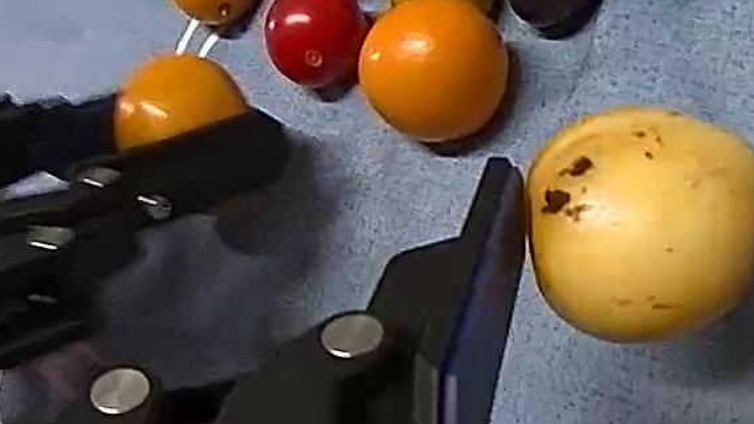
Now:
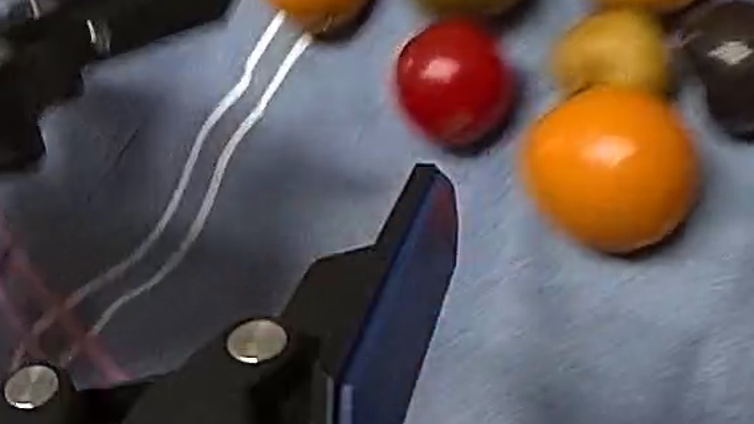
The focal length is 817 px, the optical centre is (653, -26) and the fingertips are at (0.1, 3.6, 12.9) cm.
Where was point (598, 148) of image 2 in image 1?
[405, 47]
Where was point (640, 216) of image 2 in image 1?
[450, 103]
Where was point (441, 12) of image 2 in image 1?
out of view
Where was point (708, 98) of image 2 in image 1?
[514, 0]
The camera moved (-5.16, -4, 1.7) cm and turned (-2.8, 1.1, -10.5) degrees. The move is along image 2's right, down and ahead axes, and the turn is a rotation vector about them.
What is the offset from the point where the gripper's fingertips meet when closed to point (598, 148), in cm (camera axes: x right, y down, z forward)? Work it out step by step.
In image 1: (405, 47)
Lens distortion: small
Corrected for the turn = (405, 47) rotated by (2.8, -1.1, 10.5) degrees = (383, -41)
Parallax in x = 383 - 598 = -215 px
Pixels from centre = 383 - 653 = -270 px
Depth = (focal length * move right - pixels from centre * move ahead) / parallax = (817 * (-5.16) - (-270) * 1.7) / (-215) = (-4215.72 - (-459)) / (-215) = -3756.72 / (-215) = 17.5 cm
Right of the camera = (x - centre x) * depth / focal length = (598 - 653) * 17.5 / 817 = -1.2 cm
Down from the camera = (y - centre y) * depth / focal length = (148 - (-26)) * 17.5 / 817 = 3.7 cm
From the fingertips = (right, down, depth) - fingertips = (-1.2, 3.7, 17.5) - (0.1, 3.6, 12.9) = (-1.3, 0.1, 4.6) cm
Is that point where the fingertips would close? no
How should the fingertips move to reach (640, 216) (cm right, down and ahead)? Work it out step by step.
In image 1: (450, 103)
Lens distortion: small
Corrected for the turn = (450, 103) rotated by (2.8, -1.1, 10.5) degrees = (418, 23)
Parallax in x = 418 - 640 = -222 px
Pixels from centre = 418 - 653 = -235 px
Depth = (focal length * move right - pixels from centre * move ahead) / parallax = (817 * (-5.16) - (-235) * 1.7) / (-222) = (-4215.72 - (-399.5)) / (-222) = -3816.22 / (-222) = 17.2 cm
Right of the camera: about -0.3 cm
Down from the camera: about 5.3 cm
From the fingertips = (right, down, depth) - fingertips = (-0.3, 5.3, 17.2) - (0.1, 3.6, 12.9) = (-0.4, 1.7, 4.3) cm
Is that point where the fingertips would close? no
